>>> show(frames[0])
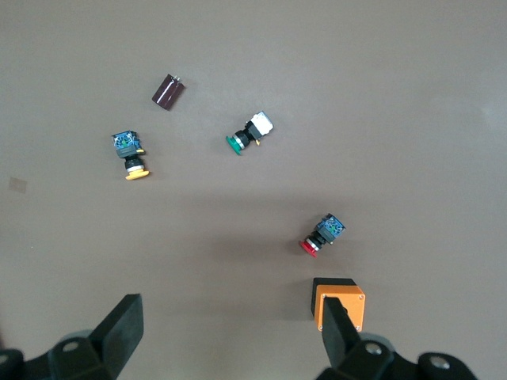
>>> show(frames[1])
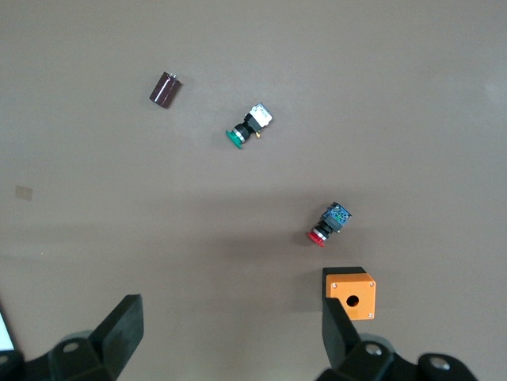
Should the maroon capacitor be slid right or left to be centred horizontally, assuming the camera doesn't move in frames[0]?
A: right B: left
A
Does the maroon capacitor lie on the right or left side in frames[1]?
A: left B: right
A
